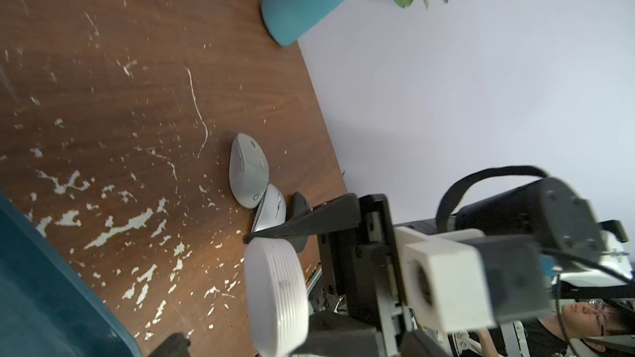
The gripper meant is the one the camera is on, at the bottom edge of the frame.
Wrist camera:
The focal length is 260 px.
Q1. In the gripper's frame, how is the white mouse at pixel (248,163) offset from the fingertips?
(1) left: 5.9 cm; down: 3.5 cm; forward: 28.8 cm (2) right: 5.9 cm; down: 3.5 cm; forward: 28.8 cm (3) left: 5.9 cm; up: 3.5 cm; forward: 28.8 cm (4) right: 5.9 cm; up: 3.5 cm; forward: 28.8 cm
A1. 1

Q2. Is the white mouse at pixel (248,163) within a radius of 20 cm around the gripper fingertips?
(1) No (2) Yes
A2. 1

